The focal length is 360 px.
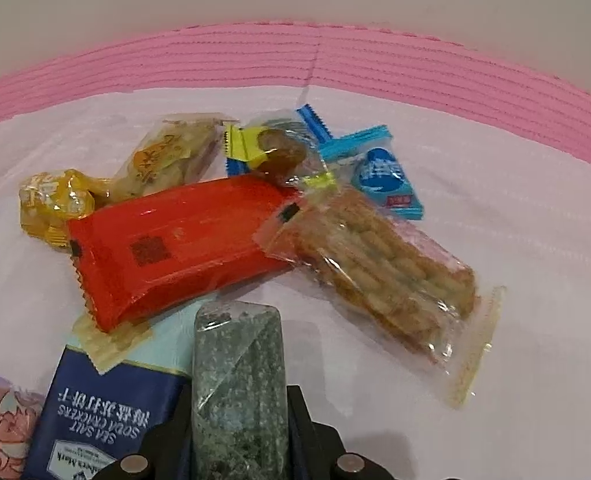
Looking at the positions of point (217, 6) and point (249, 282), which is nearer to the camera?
point (249, 282)

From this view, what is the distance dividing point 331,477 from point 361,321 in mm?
89

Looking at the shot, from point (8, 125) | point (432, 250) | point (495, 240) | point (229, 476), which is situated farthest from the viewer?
point (8, 125)

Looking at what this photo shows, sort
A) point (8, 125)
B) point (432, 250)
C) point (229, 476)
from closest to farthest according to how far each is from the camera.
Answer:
point (229, 476), point (432, 250), point (8, 125)

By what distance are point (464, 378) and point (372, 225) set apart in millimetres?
81

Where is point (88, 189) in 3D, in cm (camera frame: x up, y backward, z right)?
(3.3, -17.6, -11.4)

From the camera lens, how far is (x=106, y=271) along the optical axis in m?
0.133

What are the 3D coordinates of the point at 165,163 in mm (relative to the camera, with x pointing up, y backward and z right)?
(47, -196, -74)

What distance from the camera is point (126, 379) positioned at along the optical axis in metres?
0.119

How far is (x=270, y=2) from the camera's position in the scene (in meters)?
0.353

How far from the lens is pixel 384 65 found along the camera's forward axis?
12.20 inches

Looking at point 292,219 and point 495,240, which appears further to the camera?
point 495,240

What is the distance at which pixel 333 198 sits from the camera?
174 mm

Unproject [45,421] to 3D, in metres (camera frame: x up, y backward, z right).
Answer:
(-0.070, -0.103, -0.099)

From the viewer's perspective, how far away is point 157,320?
0.137 metres

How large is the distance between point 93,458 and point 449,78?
38.9cm

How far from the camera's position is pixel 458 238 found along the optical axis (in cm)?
18.8

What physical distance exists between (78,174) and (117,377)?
12.5cm

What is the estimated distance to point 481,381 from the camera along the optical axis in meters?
0.136

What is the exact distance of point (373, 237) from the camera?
0.162 meters

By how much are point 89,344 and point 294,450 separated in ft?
0.320

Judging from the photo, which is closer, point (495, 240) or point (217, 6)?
point (495, 240)

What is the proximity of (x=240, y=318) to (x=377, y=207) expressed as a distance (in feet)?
0.307
